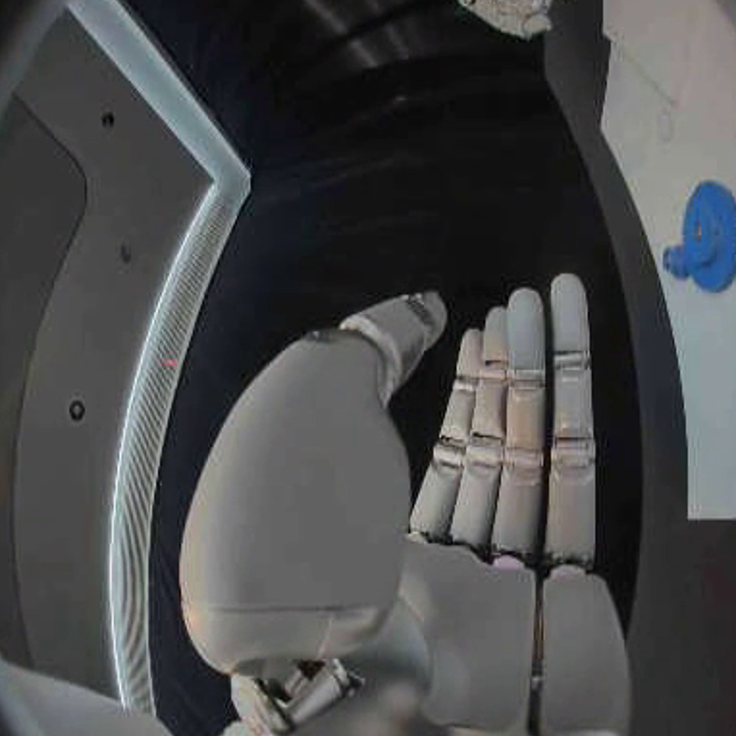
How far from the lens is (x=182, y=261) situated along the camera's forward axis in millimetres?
1090

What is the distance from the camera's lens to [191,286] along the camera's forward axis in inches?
44.36

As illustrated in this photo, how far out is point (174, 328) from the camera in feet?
3.537

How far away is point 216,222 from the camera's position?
1.195 m
